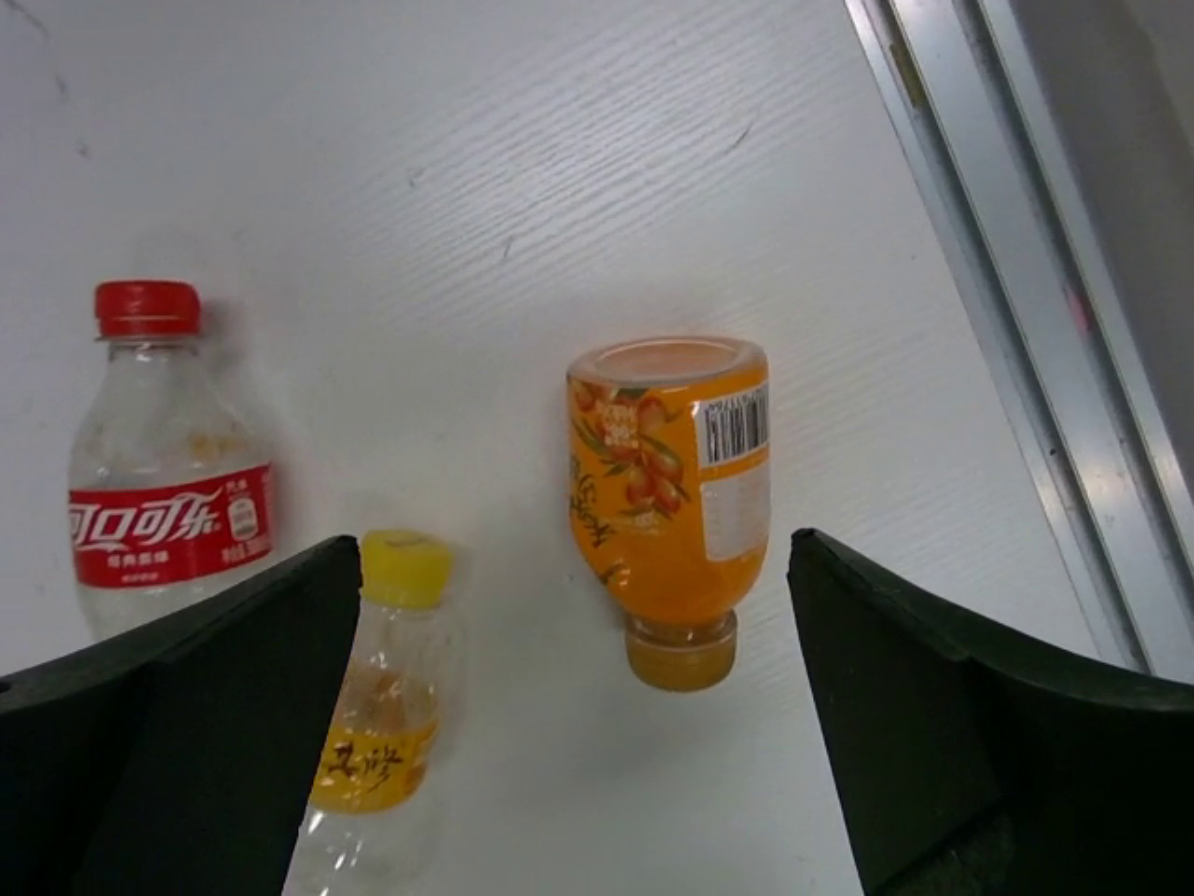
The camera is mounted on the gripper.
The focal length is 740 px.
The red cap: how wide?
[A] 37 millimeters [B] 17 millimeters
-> B
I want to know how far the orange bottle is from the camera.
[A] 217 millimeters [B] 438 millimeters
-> A
